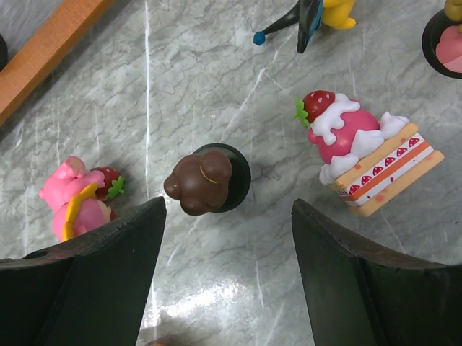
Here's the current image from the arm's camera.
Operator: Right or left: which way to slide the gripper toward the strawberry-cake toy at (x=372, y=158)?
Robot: Right.
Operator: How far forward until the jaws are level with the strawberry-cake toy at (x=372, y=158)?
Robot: 0.014 meters.
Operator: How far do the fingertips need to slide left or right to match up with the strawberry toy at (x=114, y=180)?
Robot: Left 0.078 meters.
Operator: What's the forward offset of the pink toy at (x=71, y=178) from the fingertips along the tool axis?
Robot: 0.027 meters.
